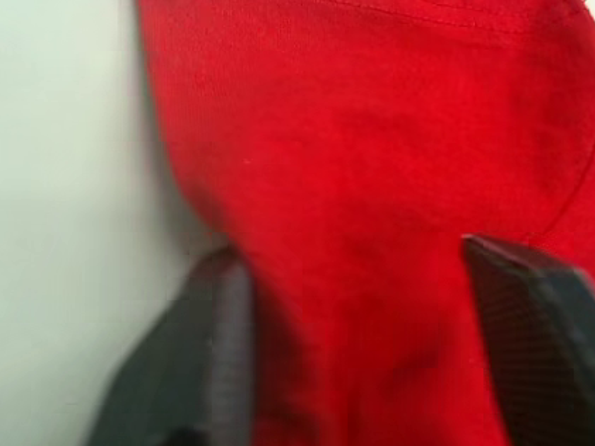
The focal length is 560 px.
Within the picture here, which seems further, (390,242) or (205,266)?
(390,242)

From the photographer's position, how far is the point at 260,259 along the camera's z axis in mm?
87

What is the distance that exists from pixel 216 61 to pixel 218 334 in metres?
0.07

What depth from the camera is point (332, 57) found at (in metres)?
0.12

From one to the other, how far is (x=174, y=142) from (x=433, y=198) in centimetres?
5.4

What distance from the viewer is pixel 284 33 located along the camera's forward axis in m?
0.12

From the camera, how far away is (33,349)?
0.09 metres

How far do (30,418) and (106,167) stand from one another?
0.04 metres

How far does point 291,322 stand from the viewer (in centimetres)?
8.4

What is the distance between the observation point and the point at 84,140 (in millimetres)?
107

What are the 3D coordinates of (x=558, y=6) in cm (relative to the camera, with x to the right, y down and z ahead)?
(7.0, -5.8, 14.6)

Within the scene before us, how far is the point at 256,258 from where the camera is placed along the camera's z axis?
8.6 centimetres

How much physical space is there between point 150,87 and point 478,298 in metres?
0.07

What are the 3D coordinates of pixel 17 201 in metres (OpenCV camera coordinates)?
(-0.050, -0.004, 0.100)

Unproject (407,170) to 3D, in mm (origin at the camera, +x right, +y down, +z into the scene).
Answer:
(23, -11, 117)

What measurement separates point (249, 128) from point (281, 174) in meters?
0.01

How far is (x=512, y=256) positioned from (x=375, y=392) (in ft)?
0.10

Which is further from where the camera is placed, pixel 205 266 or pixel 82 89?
pixel 82 89

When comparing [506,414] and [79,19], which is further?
[79,19]

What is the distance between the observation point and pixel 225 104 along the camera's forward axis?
0.11 metres

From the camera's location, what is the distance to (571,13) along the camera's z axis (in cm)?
14.5
